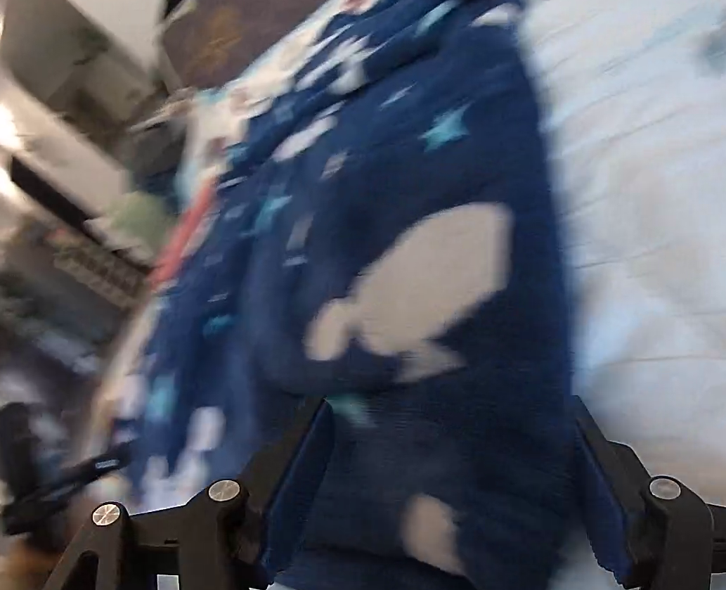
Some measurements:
the spot at (485,422) distance from lens:
4 inches
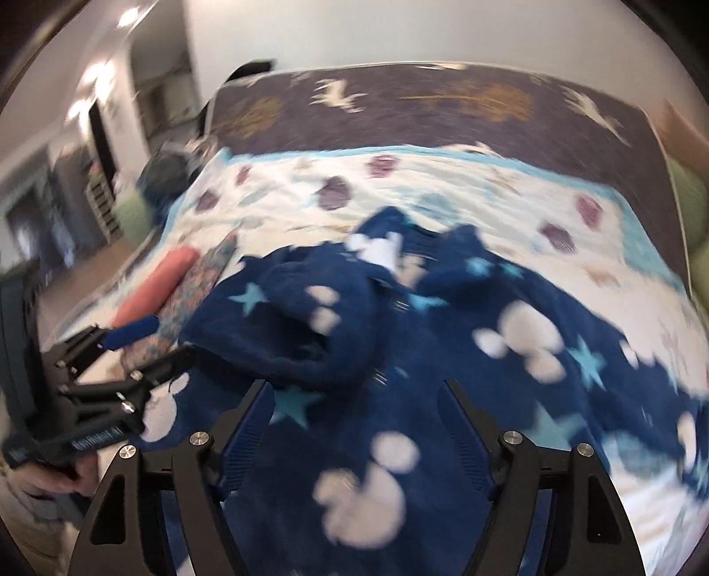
the spot at (565,356) distance from lens:
7 inches
